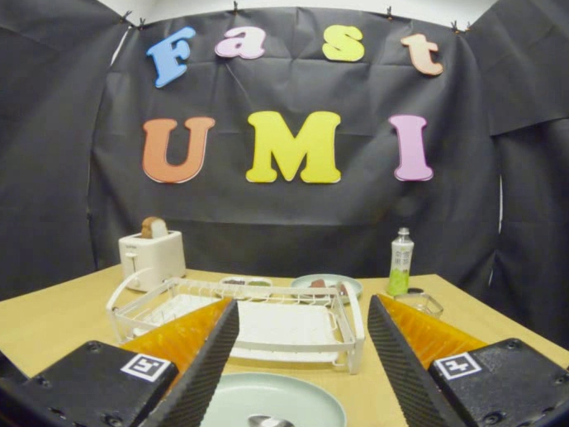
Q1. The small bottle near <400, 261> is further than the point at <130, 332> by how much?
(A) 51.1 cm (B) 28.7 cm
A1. (B)

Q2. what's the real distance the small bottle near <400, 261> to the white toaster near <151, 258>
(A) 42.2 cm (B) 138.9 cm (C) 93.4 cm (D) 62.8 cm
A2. (D)

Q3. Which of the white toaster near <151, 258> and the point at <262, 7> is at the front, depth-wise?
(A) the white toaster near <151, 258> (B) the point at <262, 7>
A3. (A)

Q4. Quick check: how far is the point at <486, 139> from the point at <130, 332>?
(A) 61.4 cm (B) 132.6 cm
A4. (B)

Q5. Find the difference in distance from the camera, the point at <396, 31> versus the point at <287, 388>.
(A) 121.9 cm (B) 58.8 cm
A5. (B)

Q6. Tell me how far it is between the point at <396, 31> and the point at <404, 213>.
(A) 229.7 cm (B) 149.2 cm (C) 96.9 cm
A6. (C)

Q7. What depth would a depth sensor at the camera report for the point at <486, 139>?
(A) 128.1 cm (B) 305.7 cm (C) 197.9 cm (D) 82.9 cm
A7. (D)

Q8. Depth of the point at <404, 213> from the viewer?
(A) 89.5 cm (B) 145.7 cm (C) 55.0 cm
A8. (A)

